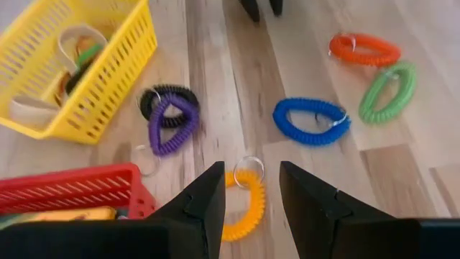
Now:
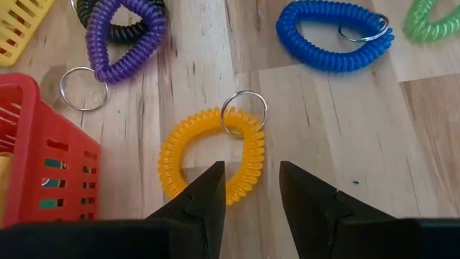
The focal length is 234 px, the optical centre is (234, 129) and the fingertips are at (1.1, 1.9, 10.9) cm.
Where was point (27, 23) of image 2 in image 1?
[107, 116]
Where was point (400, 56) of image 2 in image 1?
[358, 133]
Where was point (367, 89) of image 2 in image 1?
[336, 156]
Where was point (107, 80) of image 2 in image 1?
[160, 154]
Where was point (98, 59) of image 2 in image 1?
[154, 140]
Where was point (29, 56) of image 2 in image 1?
[105, 137]
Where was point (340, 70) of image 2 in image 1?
[317, 144]
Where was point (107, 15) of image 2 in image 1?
[161, 111]
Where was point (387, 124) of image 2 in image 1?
[351, 181]
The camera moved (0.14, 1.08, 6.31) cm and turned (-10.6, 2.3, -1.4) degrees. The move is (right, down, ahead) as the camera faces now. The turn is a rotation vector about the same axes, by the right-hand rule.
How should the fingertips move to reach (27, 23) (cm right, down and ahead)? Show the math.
In image 1: (107, 116)
Lens distortion: small
With the camera's turn undone = (107, 116) rotated by (10.6, -2.3, 1.4) degrees = (91, 67)
Parallax in x = 91 - 27 = 64 px
Pixels from centre = 91 - 234 = -143 px
Depth = (focal length * move right - pixels from centre * move ahead) / parallax = (234 * 0.14 - (-143) * 6.31) / 64 = (32.76 - (-902.33)) / 64 = 935.09 / 64 = 14.6 cm
Right of the camera ~ -13.1 cm
Down from the camera ~ -6.7 cm
Offset = (right, down, depth) - fingertips = (-13.1, -6.7, 14.6) - (1.1, 1.9, 10.9) = (-14.2, -8.6, 3.7) cm
If I closed now, would that point be between the fingertips? no
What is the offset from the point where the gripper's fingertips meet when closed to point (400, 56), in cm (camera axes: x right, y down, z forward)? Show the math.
In image 1: (358, 133)
Lens distortion: small
With the camera's turn undone = (358, 133) rotated by (10.6, -2.3, 1.4) degrees = (348, 93)
Parallax in x = 348 - 400 = -52 px
Pixels from centre = 348 - 234 = 114 px
Depth = (focal length * move right - pixels from centre * move ahead) / parallax = (234 * 0.14 - 114 * 6.31) / (-52) = (32.76 - 719.34) / (-52) = -686.58 / (-52) = 13.2 cm
Right of the camera ~ 9.5 cm
Down from the camera ~ -4.2 cm
Offset = (right, down, depth) - fingertips = (9.5, -4.2, 13.2) - (1.1, 1.9, 10.9) = (8.4, -6.1, 2.3) cm
If I closed now, would that point be between the fingertips? no
